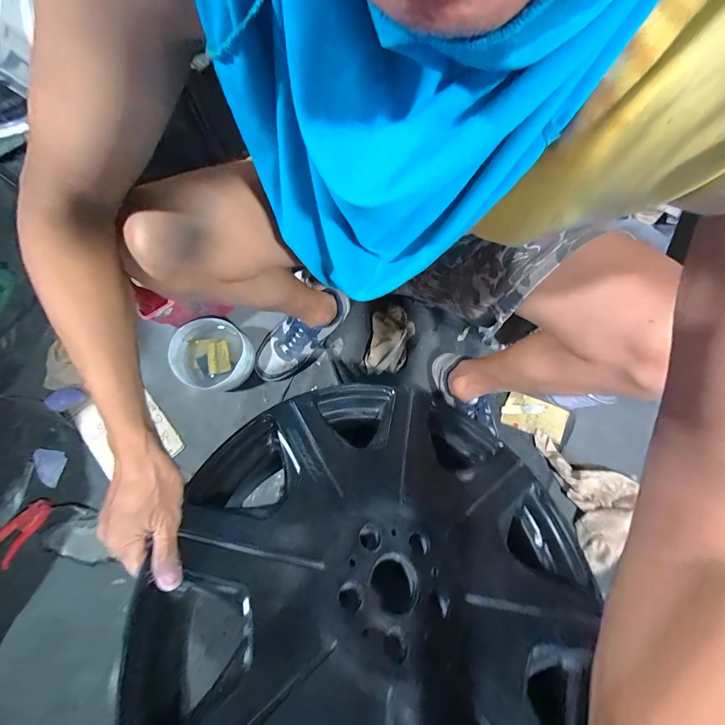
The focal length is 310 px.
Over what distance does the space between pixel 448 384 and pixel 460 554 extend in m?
0.332

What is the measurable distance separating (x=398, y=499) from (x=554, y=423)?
1.629 feet

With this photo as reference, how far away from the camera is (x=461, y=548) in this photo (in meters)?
0.429

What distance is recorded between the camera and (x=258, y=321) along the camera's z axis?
0.776 meters

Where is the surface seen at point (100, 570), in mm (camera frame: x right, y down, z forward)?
(-570, 453, 682)

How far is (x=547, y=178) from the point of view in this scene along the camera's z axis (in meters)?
0.190

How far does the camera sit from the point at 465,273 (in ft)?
1.573

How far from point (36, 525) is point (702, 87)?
1.101m

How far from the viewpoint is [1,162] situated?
449 millimetres

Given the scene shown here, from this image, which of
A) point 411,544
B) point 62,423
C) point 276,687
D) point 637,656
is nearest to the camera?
point 637,656

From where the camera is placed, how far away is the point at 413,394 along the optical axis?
0.536 m

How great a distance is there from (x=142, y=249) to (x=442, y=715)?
1.801ft

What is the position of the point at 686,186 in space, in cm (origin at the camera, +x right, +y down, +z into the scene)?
(14.9, -8.1, 14.4)

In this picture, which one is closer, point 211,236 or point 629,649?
point 629,649

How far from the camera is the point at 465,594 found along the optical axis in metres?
0.397

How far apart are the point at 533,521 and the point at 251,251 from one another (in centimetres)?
54.9

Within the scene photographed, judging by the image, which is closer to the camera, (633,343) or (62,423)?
(633,343)

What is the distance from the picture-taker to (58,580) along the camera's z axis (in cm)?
66.3

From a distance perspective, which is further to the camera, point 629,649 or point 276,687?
point 276,687

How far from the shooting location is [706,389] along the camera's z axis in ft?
0.492

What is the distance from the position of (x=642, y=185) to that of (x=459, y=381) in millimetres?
510

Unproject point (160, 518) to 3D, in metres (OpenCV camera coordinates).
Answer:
(-0.197, 0.151, 0.305)

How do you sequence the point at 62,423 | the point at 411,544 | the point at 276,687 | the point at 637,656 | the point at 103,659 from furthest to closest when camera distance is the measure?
1. the point at 62,423
2. the point at 103,659
3. the point at 411,544
4. the point at 276,687
5. the point at 637,656
